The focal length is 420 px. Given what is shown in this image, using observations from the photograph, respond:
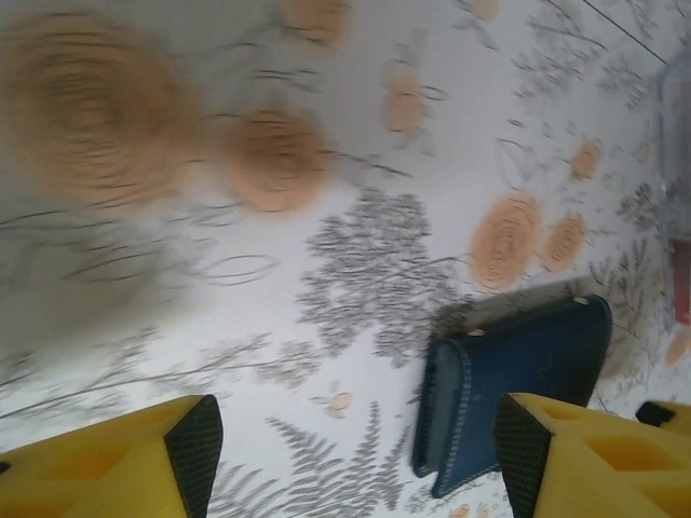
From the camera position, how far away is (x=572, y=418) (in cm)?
7.5

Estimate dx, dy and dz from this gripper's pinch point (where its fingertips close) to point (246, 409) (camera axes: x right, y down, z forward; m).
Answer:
(-0.034, 0.013, 0.040)

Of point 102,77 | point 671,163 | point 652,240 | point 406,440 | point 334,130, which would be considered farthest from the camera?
point 652,240

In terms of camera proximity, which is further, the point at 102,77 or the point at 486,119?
the point at 486,119

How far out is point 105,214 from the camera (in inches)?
3.73

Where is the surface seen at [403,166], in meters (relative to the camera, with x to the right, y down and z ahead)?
(0.017, -0.029, 0.133)

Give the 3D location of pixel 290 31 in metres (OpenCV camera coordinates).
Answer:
(-0.014, -0.056, 0.102)

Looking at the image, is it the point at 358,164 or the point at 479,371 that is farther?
the point at 479,371

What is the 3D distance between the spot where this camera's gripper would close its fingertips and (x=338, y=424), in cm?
7.0

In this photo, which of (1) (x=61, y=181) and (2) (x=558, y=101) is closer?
(1) (x=61, y=181)

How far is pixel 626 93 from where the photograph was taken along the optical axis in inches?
7.14

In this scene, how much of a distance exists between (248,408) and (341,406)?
37mm

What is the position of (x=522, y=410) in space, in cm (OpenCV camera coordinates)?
(3.2, 2.8, 7.8)

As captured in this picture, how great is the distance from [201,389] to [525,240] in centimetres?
13.9

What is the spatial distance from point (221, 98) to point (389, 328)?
95 mm

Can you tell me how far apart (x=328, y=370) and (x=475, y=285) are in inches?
2.76

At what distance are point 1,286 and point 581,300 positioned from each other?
220 mm

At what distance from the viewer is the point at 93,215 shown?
9.4 centimetres

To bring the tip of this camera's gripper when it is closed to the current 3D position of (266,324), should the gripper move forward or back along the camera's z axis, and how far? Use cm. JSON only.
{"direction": "forward", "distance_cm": 3.3}

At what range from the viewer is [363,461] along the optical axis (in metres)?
0.17

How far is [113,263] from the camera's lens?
0.10 m

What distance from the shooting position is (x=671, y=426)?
0.24m

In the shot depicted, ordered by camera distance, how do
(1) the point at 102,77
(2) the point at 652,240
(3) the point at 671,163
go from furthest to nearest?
(2) the point at 652,240 > (3) the point at 671,163 > (1) the point at 102,77

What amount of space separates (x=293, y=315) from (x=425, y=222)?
5.5cm

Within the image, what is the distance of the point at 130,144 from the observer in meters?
0.09

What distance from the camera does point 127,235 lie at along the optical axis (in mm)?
99

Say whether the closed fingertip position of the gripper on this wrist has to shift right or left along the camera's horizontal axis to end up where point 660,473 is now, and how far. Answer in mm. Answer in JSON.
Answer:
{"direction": "right", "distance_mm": 41}
